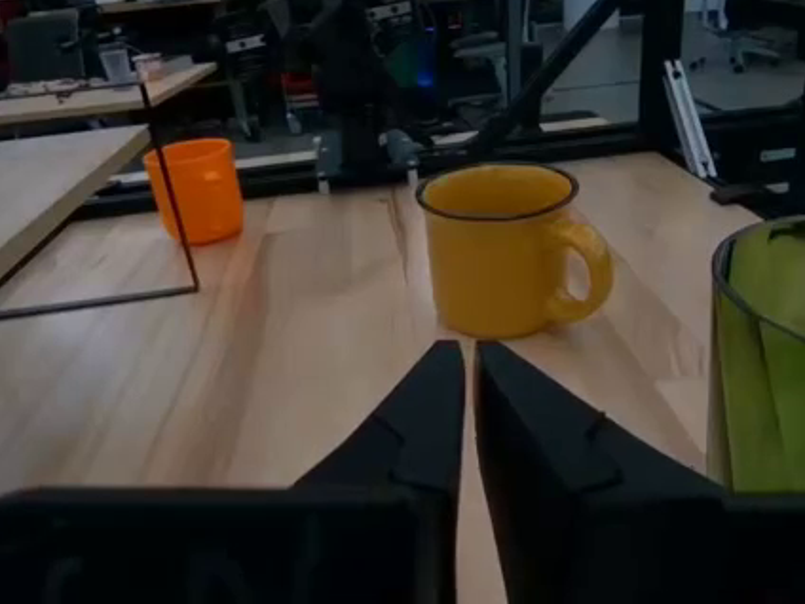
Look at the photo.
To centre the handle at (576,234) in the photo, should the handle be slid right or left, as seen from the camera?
left
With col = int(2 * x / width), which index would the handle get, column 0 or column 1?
column 1
